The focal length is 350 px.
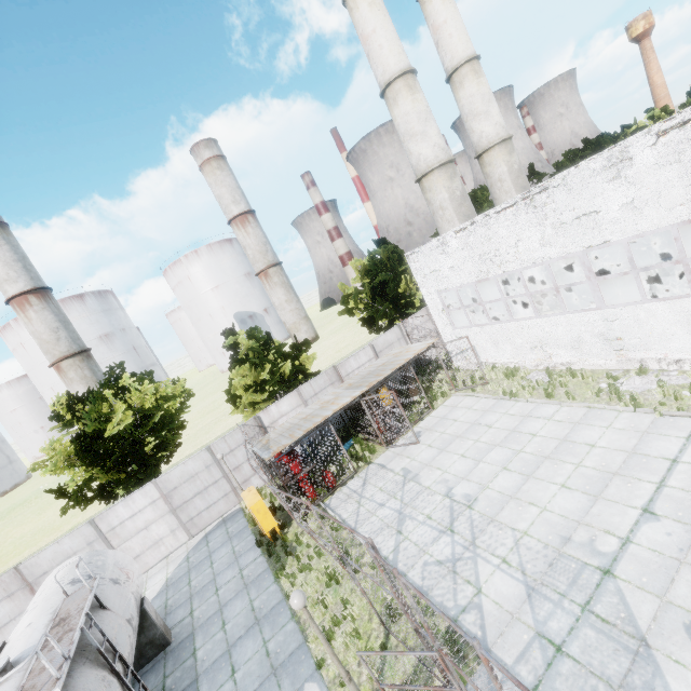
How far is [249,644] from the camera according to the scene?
1030 cm

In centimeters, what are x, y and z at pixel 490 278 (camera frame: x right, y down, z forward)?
(709, -329, 1686)

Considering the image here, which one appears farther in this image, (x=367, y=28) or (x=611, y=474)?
(x=367, y=28)

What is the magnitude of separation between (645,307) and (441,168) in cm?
1599

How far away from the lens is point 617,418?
11688 millimetres

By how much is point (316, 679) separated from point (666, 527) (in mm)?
8947

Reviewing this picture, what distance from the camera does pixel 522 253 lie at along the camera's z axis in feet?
49.1

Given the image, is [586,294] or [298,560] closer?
[298,560]

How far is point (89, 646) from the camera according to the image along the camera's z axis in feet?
27.0

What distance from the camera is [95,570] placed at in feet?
36.3

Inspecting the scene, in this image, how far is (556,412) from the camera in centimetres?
1345

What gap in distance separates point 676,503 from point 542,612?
4223 mm

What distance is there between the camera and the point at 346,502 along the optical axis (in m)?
14.6

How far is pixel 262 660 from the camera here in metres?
9.61

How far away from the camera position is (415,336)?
25.3 m

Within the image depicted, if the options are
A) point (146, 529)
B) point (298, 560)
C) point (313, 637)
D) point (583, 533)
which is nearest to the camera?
point (583, 533)

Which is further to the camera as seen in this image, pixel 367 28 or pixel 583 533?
pixel 367 28

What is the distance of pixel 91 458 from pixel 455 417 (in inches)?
733

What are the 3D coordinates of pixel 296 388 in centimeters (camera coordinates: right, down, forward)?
(-313, 272, 2203)

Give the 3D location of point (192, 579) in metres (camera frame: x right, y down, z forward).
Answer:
(-6.50, 9.95, 14.70)

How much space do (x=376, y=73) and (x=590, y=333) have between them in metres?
21.6

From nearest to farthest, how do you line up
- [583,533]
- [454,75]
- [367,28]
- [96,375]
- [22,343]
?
[583,533]
[367,28]
[454,75]
[96,375]
[22,343]

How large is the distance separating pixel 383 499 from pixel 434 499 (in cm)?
221
